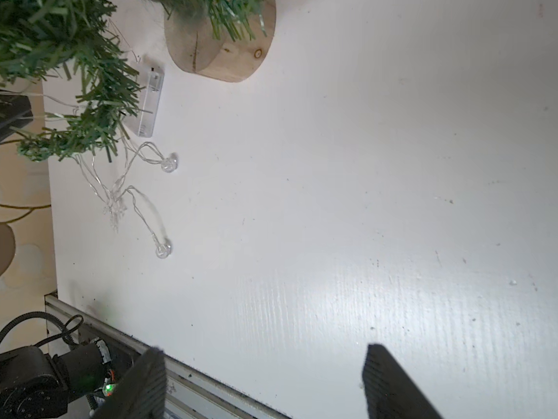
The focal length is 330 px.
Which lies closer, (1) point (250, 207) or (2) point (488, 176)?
(2) point (488, 176)

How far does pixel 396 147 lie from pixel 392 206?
0.04 metres

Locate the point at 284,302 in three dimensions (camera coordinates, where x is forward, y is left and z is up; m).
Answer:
(0.292, -0.004, -0.074)

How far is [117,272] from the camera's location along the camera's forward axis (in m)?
0.47

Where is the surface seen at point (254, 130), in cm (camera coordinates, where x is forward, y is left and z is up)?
(29.0, 2.2, 6.7)

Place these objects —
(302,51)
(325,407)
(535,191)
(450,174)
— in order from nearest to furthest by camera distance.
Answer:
(535,191), (450,174), (302,51), (325,407)

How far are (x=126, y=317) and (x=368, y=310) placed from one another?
14.33 inches

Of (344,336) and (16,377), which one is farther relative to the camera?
(16,377)

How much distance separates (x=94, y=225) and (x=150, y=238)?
161 mm

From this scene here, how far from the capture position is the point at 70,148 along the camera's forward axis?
19.2 cm

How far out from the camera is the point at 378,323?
0.24 meters

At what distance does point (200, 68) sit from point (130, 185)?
0.733ft

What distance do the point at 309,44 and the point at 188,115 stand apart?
15.4 centimetres

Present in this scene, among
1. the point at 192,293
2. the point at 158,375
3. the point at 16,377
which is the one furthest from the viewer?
the point at 16,377

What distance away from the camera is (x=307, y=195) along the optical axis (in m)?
0.27

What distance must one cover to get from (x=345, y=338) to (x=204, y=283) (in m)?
0.16

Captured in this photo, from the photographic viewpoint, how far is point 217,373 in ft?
1.17

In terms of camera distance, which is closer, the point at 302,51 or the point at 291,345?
the point at 302,51

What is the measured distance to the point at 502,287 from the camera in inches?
7.79

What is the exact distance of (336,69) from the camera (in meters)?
0.24

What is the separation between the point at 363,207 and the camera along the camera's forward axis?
0.24 m

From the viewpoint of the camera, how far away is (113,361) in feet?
1.63

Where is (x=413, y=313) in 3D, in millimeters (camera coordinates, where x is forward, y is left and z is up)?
(229, -88, -63)
